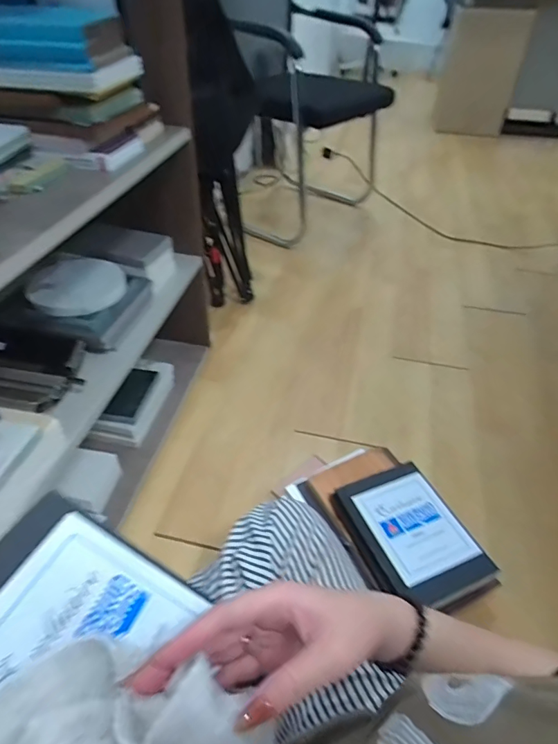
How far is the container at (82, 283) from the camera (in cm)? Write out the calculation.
Edges: (24, 291), (127, 286)
Physical size ≈ 17.3 cm
Apparent size = √((127 − 24)² + (291 − 286)²) = 103 px
Focal length ≈ 450 px
Distance = focal length × physical size ÷ apparent size = 450 × 17.3 ÷ 103 = 75.6 cm
